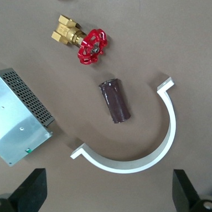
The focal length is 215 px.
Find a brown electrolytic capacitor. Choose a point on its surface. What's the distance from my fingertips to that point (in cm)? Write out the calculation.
Where the fingertips would meet: pixel (109, 180), depth ≈ 16.4 cm
Brown electrolytic capacitor: pixel (114, 101), depth ≈ 30.8 cm
Forward = object depth - fingertip depth = 30.8 - 16.4 = 14.4 cm
Right of the fingertips ≈ -0.2 cm
Down from the fingertips ≈ -6.0 cm
Distance = √(forward² + right² + down²) = √(14.4² + (-0.2)² + (-6.0)²) = 15.6 cm
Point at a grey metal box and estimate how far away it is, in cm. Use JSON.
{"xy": [2, 114], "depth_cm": 32.2}
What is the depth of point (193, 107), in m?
0.324
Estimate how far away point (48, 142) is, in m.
0.370
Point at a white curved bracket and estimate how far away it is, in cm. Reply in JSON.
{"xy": [152, 158], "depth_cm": 33.4}
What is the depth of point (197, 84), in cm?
31.4
